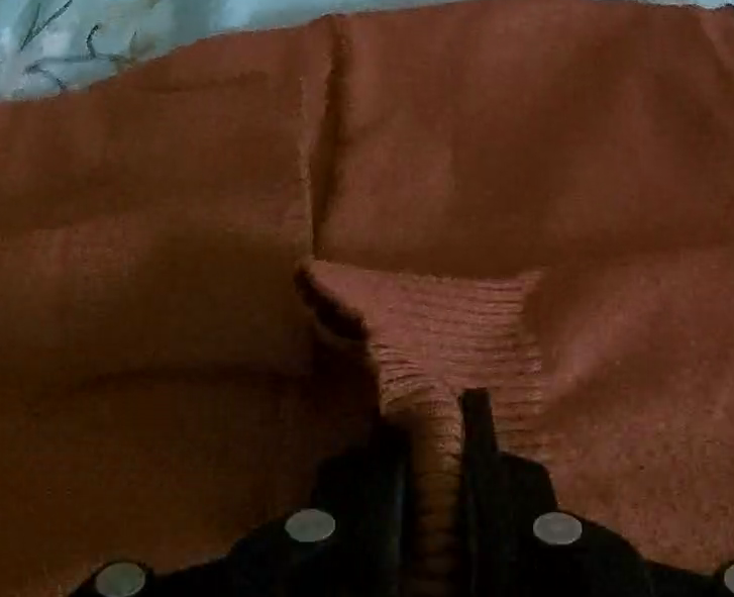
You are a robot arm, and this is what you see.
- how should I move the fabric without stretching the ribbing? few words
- Lift slowly, with a light grip.
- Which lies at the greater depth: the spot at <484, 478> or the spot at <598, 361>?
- the spot at <598, 361>
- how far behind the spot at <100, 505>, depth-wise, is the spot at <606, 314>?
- 3.1 cm
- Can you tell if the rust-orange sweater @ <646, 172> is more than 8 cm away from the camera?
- yes
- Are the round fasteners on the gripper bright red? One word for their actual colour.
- Grey
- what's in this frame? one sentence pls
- A black two-jaw gripper is pinching the ribbed edge of a rust-orange knit garment, with a pale blue patterned surface behind it.
